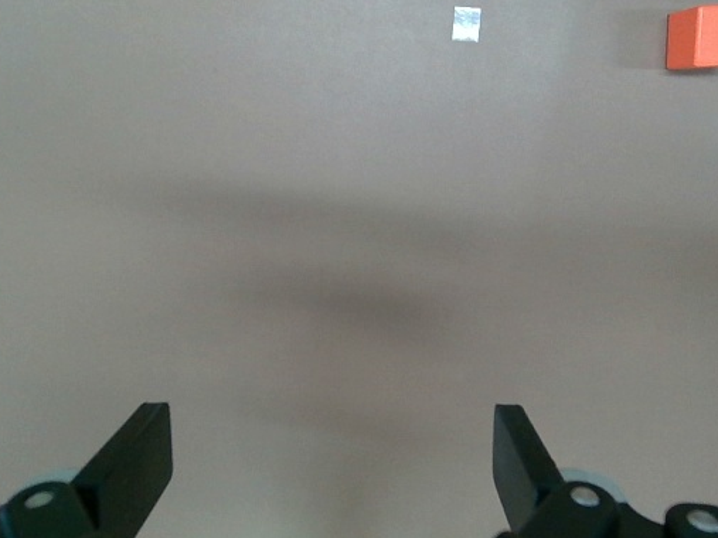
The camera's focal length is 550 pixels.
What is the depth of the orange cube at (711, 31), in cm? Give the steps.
Actual span ~ 5.0 cm
Edge pixels: (711, 4), (711, 67)
Apparent span = 67 - 4 = 63 px
Distance from the camera = focal length * actual span / apparent span = 550 * 5.0 / 63 = 43.7 cm
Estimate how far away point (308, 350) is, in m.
0.564
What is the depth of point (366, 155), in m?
0.523
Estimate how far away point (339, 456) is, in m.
0.588
